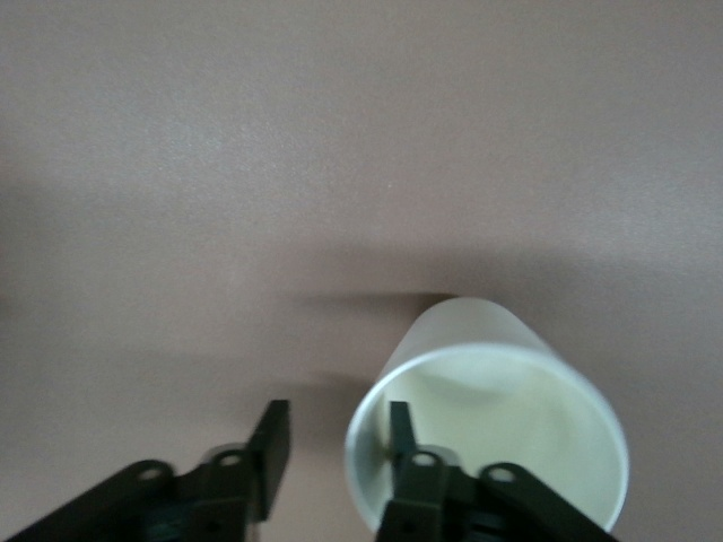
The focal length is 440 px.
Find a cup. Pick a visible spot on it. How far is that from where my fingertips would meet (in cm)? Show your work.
Where the fingertips would meet: pixel (337, 441), depth ≈ 16.4 cm
Cup: pixel (490, 394), depth ≈ 19.0 cm
Forward = object depth - fingertip depth = 19.0 - 16.4 = 2.6 cm
Right of the fingertips ≈ 6.5 cm
Down from the fingertips ≈ -1.0 cm
Distance = √(forward² + right² + down²) = √(2.6² + 6.5² + (-1.0)²) = 7.1 cm
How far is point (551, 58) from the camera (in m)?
0.190
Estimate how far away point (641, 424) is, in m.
0.212
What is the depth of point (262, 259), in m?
0.200
